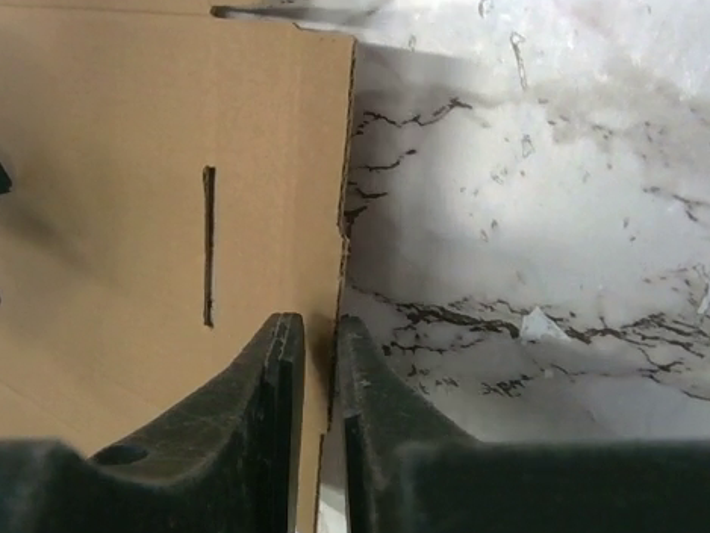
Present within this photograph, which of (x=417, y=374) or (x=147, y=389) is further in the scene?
(x=147, y=389)

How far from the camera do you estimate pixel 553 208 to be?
0.14m

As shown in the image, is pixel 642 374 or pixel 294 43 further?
pixel 294 43

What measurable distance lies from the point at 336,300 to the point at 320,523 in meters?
0.07

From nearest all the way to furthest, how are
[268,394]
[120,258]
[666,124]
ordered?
[268,394]
[666,124]
[120,258]

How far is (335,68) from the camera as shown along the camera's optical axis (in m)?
0.15

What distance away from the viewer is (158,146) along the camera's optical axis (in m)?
0.20

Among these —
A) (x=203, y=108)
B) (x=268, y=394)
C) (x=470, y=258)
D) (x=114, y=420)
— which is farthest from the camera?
(x=114, y=420)

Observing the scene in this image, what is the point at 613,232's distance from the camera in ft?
0.43

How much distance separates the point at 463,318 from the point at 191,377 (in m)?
0.10

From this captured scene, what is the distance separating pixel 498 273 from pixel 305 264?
51mm

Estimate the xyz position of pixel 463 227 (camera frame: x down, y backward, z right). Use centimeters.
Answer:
(-0.9, -15.0, 2.5)

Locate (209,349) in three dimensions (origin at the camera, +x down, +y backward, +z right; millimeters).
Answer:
(26, -205, -45)

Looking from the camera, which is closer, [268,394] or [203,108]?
[268,394]

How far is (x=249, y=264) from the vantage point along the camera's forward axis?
187 mm

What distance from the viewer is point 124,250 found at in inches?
8.68

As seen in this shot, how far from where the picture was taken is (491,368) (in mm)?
152

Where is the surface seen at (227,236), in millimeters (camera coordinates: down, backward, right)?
(-9, -190, -37)

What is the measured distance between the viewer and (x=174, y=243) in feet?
0.67

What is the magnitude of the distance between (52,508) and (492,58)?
0.13 m

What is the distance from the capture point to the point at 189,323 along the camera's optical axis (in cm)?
20.8

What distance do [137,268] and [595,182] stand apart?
15.1cm

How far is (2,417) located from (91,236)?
4.81 inches
